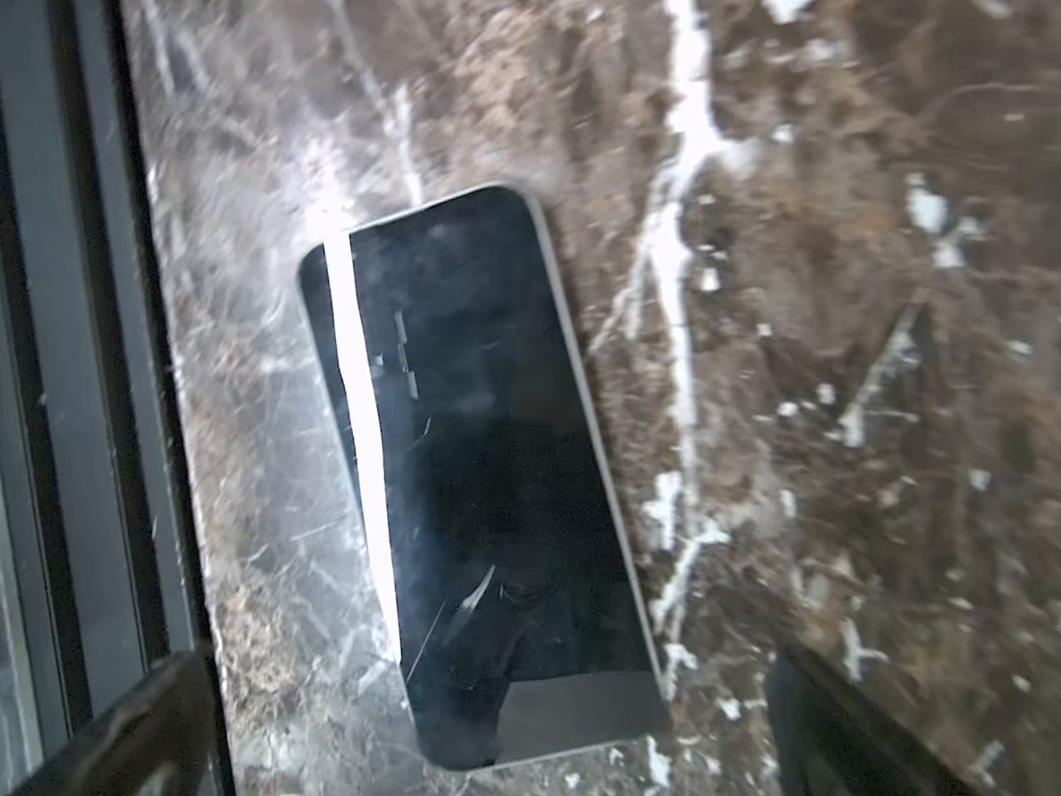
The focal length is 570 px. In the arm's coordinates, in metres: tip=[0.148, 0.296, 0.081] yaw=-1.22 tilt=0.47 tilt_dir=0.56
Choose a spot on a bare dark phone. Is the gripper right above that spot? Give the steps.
Bare dark phone: at (485, 466)
Spot straight below the gripper: (508, 541)
Offset right in the image: about -0.006 m
Offset up in the image: about 0.020 m
Image right, in the arm's axes = (cos(yaw), sin(yaw)) = (cos(-1.22), sin(-1.22)) = (0.344, -0.939)
Image up, in the arm's axes = (-sin(yaw), cos(yaw)) = (0.939, 0.344)
Move = offset right * image right + offset up * image up = -0.006 * (0.344, -0.939) + 0.020 * (0.939, 0.344) = (0.017, 0.013) m
New position = tip + move = (0.148, 0.296) + (0.017, 0.013) = (0.165, 0.309) m
Distance to move = sqrt(0.017^2 + 0.013^2) = 0.021 m
Lined up (within 0.02 m)? 0.021 >= 0.02, so no
